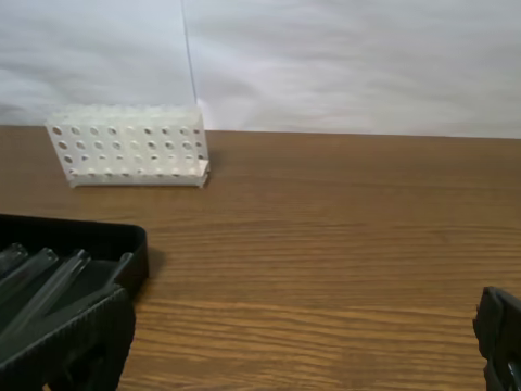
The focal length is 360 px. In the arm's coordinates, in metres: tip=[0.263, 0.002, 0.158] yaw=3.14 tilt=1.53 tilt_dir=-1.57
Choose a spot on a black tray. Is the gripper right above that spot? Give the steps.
Black tray: pixel (56, 227)
Going straight down, the gripper lands: below the picture
Gap right in the picture ≈ -0.239 m
Gap up in the picture ≈ 0.204 m
Picture right, in the arm's axes = (cos(yaw), sin(yaw)) = (cos(3.14), sin(3.14)) = (-1.000, 0.002)
Picture up, in the arm's axes = (-sin(yaw), cos(yaw)) = (-0.002, -1.000)
Move = gap right × picture right + gap up × picture up = -0.239 × (-1.000, 0.002) + 0.204 × (-0.002, -1.000) = (0.239, -0.204) m
New position = tip + move = (0.263, 0.002) + (0.239, -0.204) = (0.502, -0.202) m
Length of the move = √(0.239² + (-0.204)²) = 0.314 m
Lined up (within 0.02 m)? 0.314 ≥ 0.02, so no
